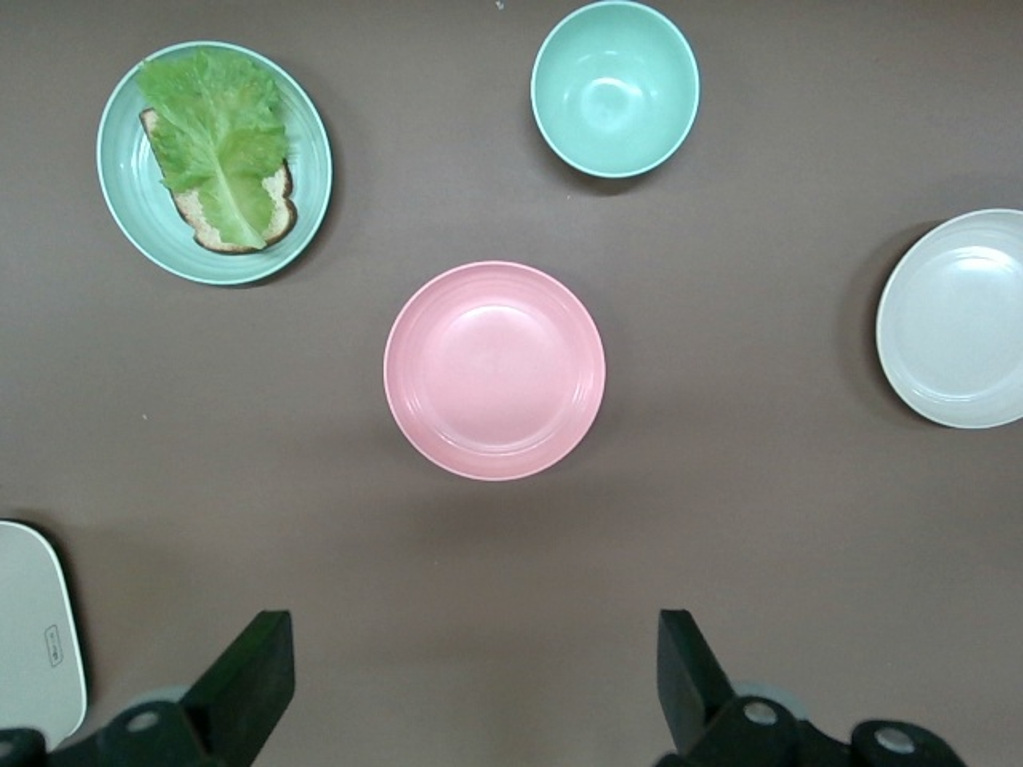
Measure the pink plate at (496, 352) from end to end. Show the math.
Real span ≈ 19.8 cm
Opposite edges: (384, 371), (605, 371)
Apparent span = 605 - 384 = 221 px
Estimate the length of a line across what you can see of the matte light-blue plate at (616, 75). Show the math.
Real span ≈ 13.6 cm
Opposite edges: (531, 88), (699, 88)
Apparent span = 699 - 531 = 168 px
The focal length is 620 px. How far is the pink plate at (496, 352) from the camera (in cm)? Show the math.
Depth = focal length × real span / apparent span = 620 × 19.8 / 221 = 55.5 cm
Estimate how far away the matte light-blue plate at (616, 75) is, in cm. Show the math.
Depth = focal length × real span / apparent span = 620 × 13.6 / 168 = 50.2 cm
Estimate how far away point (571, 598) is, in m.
0.612
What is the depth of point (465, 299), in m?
0.558
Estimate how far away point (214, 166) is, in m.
0.517
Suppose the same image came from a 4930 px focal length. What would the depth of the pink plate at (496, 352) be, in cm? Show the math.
Depth = focal length × real span / apparent span = 4930 × 19.8 / 221 = 441.7 cm
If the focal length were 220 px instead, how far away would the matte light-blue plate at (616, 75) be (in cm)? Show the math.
Depth = focal length × real span / apparent span = 220 × 13.6 / 168 = 17.8 cm
